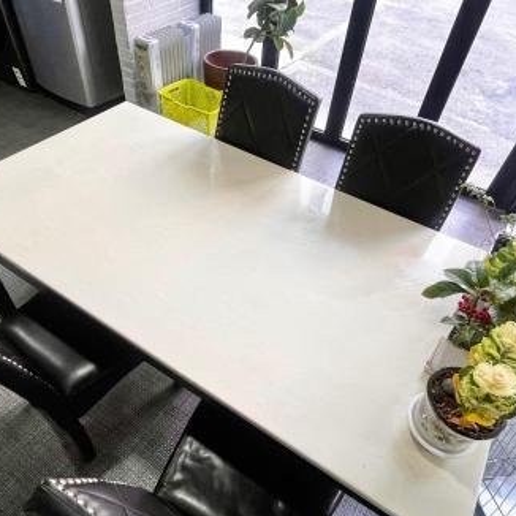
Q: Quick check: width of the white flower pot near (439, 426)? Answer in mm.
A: 156 millimetres
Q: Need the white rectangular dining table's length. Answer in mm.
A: 1386 millimetres
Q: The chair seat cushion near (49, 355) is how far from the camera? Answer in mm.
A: 1286 millimetres
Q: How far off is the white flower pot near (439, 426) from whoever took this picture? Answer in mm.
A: 881 millimetres
